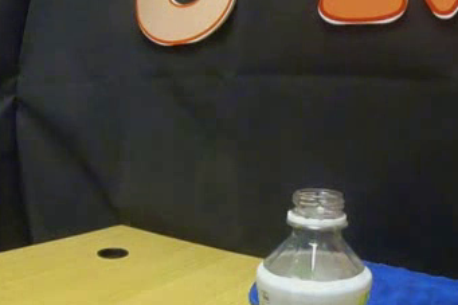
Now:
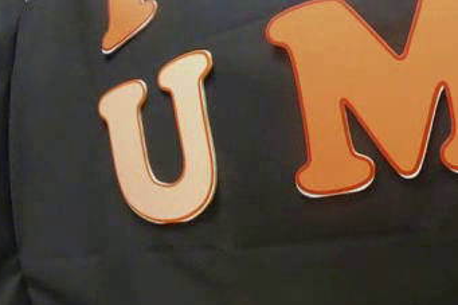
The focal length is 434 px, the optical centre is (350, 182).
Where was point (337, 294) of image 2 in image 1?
[331, 142]
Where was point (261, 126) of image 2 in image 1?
out of view
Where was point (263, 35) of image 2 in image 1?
out of view
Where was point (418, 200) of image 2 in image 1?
[448, 46]
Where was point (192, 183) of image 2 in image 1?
[210, 3]
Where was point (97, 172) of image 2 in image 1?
out of view
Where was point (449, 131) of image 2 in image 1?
out of view
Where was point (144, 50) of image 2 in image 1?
out of view
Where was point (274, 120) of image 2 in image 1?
out of view
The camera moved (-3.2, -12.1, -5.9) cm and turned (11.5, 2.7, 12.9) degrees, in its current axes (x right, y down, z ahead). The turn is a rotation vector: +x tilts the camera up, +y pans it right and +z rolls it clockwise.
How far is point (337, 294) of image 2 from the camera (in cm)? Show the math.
Match in image 1: (331, 142)
Lens distortion: too large to triangulate
Estimated depth ≈ 60.4 cm
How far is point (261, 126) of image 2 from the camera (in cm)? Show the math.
Match in image 1: out of view, so can't triangulate
Estimated depth ≈ 62.1 cm
